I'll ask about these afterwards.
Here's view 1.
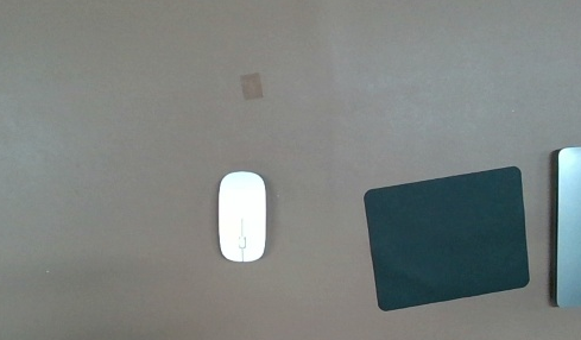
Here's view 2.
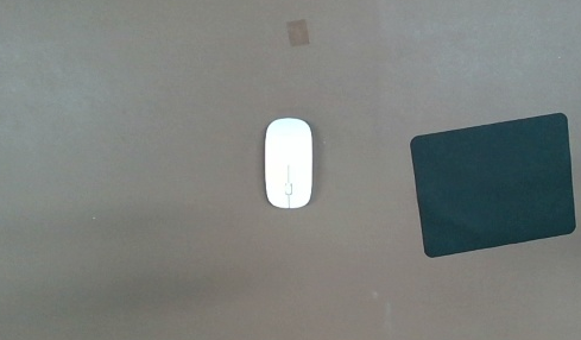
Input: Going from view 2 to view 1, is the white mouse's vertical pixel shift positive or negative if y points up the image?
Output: negative
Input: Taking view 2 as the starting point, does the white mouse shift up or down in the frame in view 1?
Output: down
